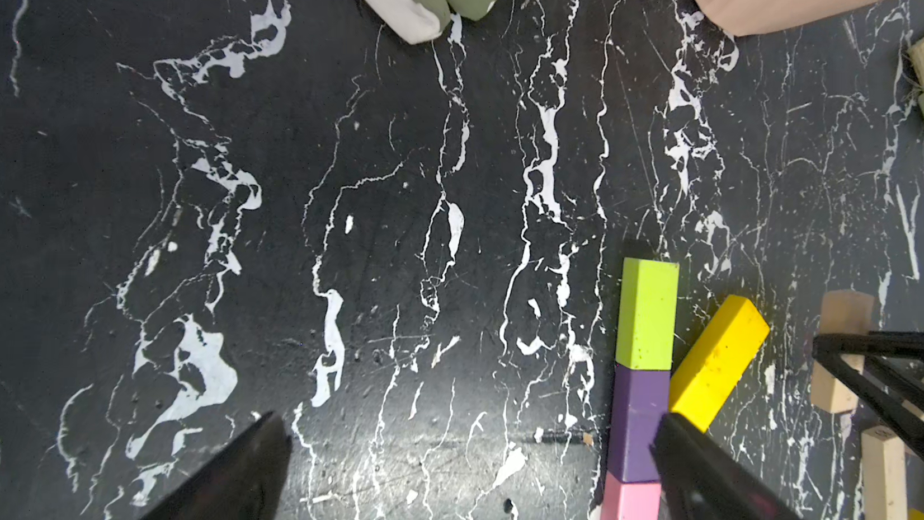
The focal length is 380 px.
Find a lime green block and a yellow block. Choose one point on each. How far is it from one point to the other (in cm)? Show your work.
Lime green block: pixel (643, 337), depth ≈ 22.1 cm
Yellow block: pixel (714, 365), depth ≈ 23.7 cm
Difference across the image ≈ 5.7 cm
Depth difference = 23.7 − 22.1 = 1.6 cm
Total distance = √(difference across the image² + depth difference²) = √(5.7² + 1.6²) = 5.9 cm
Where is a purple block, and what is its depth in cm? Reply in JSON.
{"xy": [640, 391], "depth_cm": 21.9}
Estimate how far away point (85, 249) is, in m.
0.156
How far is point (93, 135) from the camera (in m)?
0.157
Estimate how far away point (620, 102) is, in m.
0.236
